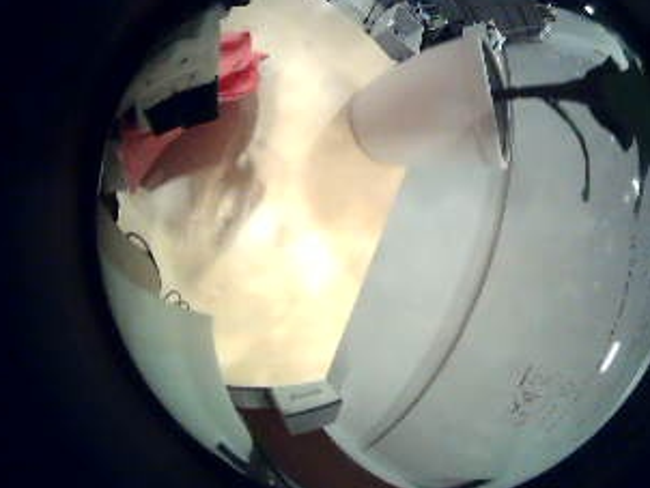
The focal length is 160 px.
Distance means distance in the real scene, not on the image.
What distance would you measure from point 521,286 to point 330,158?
2.300 ft

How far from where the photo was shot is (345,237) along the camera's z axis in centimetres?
28.8

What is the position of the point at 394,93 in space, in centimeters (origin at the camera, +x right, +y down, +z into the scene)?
(6.4, -17.0, 12.2)

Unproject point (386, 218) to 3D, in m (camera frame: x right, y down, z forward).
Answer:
(0.124, -0.052, 0.313)

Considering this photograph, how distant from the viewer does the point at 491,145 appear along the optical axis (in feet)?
0.242

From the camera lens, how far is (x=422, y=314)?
0.597 m

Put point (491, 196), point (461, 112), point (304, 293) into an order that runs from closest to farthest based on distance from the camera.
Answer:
1. point (461, 112)
2. point (304, 293)
3. point (491, 196)

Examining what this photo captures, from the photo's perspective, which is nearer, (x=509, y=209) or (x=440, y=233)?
(x=509, y=209)

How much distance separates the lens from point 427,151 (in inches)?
5.63

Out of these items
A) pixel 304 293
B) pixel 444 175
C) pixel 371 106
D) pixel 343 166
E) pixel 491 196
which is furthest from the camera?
pixel 444 175

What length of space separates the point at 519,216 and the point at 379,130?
629mm

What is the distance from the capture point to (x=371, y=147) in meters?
0.211

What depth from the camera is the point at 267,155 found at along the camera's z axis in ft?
0.660

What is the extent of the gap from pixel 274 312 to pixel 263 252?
0.350 ft

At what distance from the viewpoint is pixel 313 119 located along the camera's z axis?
0.659 feet

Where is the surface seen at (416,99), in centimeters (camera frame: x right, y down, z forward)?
(8.0, -14.7, 10.4)

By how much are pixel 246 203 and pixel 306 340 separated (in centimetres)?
27.5

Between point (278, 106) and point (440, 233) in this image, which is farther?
point (440, 233)

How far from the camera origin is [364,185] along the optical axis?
0.885 ft

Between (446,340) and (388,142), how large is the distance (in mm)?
736

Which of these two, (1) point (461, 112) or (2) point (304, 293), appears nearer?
(1) point (461, 112)

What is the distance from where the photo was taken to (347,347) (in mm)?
965

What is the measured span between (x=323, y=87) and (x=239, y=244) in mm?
258
